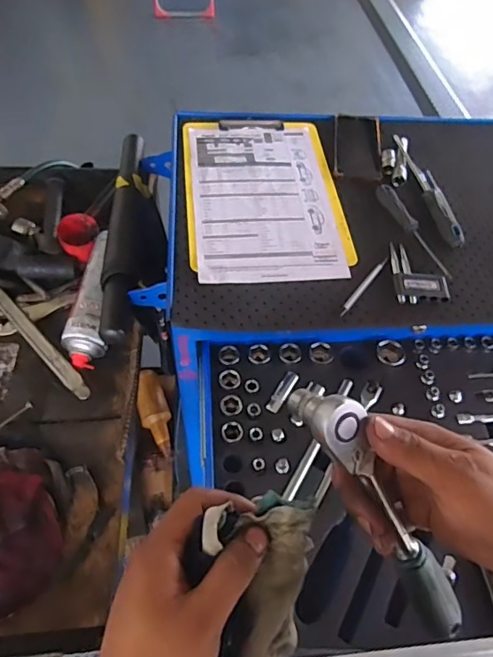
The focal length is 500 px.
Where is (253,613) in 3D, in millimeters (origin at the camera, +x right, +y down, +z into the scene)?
(5, 174, 310)

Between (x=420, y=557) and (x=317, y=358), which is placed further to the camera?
(x=317, y=358)

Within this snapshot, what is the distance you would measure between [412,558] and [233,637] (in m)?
0.140

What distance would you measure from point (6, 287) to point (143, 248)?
23.7 centimetres

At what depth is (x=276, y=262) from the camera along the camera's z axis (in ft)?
2.296

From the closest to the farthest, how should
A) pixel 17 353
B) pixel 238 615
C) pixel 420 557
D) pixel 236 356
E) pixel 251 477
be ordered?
pixel 238 615
pixel 420 557
pixel 251 477
pixel 236 356
pixel 17 353

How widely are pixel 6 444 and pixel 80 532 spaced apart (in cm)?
16.1

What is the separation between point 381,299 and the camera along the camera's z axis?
0.667m

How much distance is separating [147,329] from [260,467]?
0.922ft

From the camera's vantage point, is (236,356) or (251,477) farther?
(236,356)

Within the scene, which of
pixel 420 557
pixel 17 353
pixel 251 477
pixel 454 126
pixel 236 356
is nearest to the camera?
pixel 420 557

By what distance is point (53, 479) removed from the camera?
2.155 feet

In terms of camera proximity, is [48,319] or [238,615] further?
[48,319]

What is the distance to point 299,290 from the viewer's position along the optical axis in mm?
677

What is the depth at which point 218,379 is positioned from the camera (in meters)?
0.677

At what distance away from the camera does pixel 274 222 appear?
0.740m

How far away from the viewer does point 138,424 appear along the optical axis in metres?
1.440

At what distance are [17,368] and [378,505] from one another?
1.985 feet

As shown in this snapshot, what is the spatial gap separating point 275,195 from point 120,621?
62.5 cm

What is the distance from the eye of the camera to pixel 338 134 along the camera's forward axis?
86.2 cm

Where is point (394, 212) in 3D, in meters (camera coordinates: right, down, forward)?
(0.228, -0.178, 0.754)

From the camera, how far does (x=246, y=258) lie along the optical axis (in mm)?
699

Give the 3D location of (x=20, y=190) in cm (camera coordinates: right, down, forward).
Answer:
(-42.6, -26.2, 96.4)
